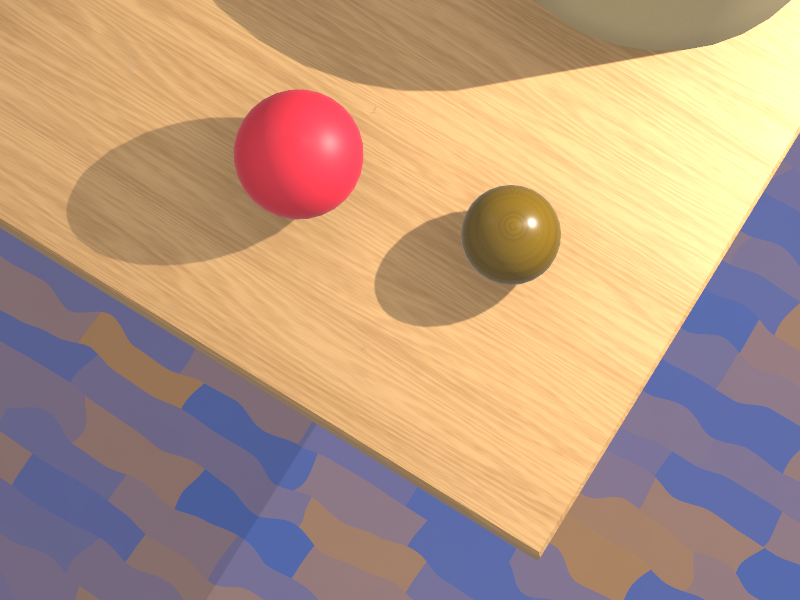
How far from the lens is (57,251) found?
4.698 ft

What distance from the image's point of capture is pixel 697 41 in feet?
4.71

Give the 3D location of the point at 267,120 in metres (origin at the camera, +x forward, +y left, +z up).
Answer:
(1.382, 0.067, 0.090)

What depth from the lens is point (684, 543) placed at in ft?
7.23

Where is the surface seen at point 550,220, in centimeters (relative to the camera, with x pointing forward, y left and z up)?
(139.5, -7.6, 4.0)

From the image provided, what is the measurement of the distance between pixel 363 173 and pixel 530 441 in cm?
16.5

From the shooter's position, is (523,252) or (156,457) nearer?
(523,252)

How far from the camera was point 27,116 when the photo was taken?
1.44 metres

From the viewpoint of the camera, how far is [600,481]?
2210mm

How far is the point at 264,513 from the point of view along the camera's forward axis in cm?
220.2

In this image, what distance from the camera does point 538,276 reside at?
1.41 metres

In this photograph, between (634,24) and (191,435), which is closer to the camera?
(634,24)

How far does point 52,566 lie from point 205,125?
0.83 m

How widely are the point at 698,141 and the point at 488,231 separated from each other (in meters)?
0.14

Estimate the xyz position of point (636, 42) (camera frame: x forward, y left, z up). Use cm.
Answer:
(144.0, -12.4, 13.5)

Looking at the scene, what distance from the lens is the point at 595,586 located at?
7.207 feet

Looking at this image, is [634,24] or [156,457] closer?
[634,24]

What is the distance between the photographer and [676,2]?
1346 millimetres

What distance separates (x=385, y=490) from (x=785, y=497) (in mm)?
322

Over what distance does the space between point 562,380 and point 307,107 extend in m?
0.20

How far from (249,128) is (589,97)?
187 mm
